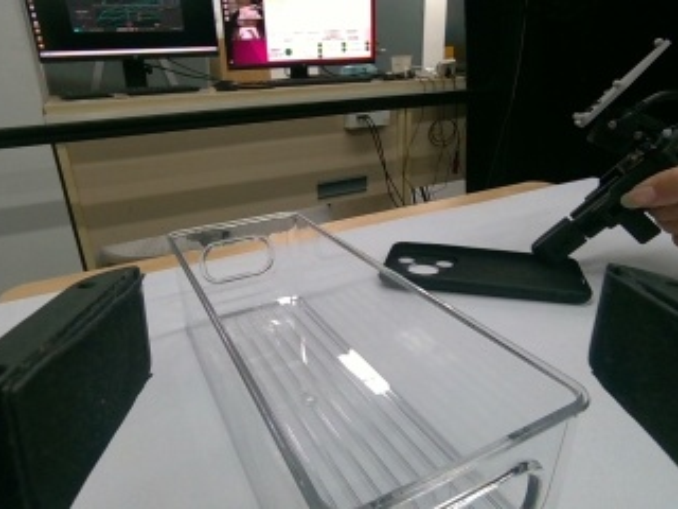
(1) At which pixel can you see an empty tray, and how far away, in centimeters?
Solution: column 441, row 308, 20.6 centimetres
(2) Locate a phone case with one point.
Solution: column 488, row 274
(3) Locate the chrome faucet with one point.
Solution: I can't find the chrome faucet in this picture.
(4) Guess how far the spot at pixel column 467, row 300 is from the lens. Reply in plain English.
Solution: The camera is 37.4 centimetres from the spot at pixel column 467, row 300.
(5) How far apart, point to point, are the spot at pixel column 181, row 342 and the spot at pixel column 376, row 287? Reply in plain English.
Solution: Looks like 15.1 centimetres.
